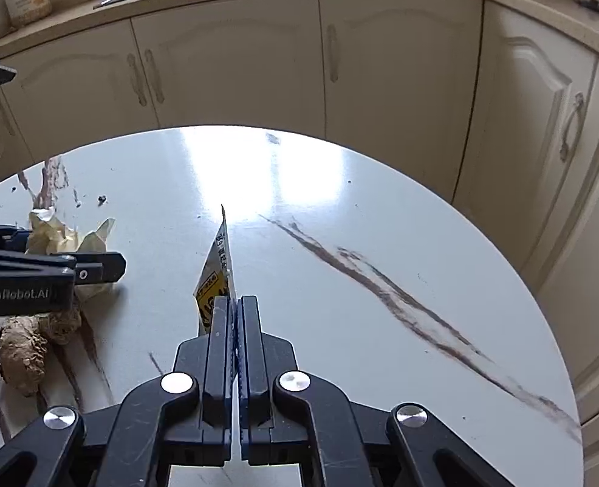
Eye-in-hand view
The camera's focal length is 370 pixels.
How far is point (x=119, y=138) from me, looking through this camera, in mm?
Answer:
337 millimeters
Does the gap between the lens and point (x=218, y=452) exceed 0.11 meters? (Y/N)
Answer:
N
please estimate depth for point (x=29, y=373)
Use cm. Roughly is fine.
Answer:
15 centimeters
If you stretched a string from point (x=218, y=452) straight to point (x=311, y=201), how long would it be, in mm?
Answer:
206 millimeters
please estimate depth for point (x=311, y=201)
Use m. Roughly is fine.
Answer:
0.26 meters
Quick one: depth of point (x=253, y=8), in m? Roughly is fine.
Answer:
0.68 meters
